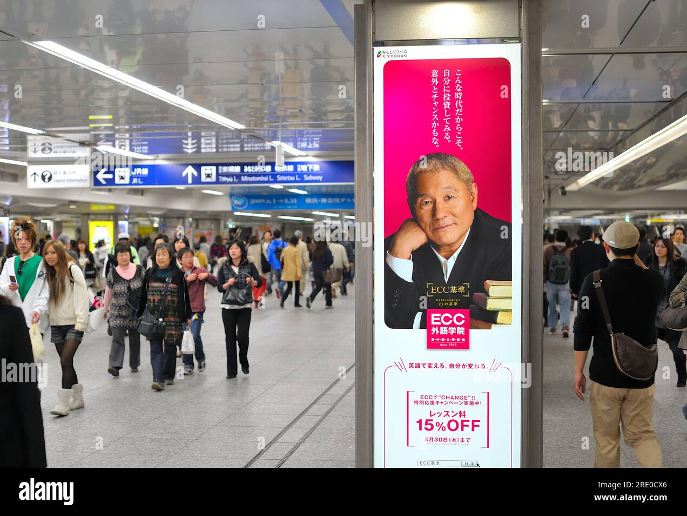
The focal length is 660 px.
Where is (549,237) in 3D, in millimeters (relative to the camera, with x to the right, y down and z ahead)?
(3988, -393, 12831)

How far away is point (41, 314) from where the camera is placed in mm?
6447

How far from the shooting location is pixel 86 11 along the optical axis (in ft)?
19.0

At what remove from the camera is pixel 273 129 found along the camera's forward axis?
12171mm

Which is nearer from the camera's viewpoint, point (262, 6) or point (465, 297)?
point (465, 297)

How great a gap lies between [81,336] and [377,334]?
399 cm

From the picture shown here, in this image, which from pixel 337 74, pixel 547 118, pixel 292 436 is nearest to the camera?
pixel 292 436

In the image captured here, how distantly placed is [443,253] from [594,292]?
1.00 m

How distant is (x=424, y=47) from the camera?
12.1ft

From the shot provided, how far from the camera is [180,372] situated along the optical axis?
8553 millimetres

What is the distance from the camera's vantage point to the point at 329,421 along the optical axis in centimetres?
618

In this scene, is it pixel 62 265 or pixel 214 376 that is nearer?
pixel 62 265

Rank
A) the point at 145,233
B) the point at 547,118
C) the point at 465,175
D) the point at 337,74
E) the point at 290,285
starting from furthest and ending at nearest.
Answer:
the point at 145,233
the point at 290,285
the point at 547,118
the point at 337,74
the point at 465,175

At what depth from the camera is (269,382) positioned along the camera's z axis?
797 cm

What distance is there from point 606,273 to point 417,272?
118 cm

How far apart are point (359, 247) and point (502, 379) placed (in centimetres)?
108

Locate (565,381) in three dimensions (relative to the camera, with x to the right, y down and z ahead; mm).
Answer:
(2628, 1456, 7838)

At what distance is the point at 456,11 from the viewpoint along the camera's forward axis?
370cm

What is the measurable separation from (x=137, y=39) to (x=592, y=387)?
212 inches

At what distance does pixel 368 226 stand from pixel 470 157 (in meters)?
0.68

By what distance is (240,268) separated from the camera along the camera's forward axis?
329 inches

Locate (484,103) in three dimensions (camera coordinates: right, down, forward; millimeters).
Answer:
(776, -851, 3635)

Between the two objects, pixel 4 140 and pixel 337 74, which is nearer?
pixel 337 74
